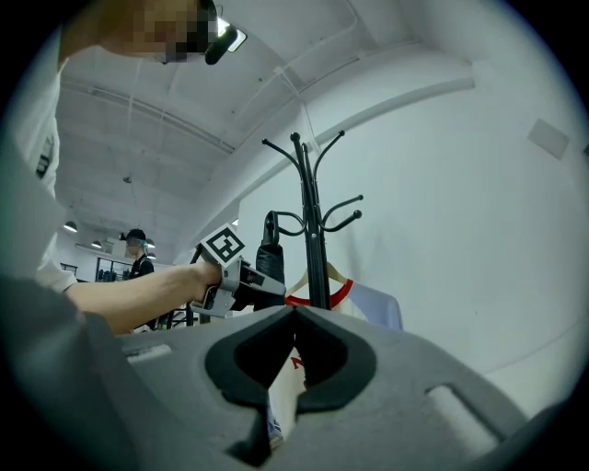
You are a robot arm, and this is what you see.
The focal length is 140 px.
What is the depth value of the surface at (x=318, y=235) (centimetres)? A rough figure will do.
39 centimetres
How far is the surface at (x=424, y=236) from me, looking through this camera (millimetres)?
433 millimetres
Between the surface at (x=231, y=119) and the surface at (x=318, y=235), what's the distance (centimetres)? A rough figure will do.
269 centimetres
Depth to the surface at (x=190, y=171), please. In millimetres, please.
2926 millimetres
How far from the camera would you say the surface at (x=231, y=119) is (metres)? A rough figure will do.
1.83 metres
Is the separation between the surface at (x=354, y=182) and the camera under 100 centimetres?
yes
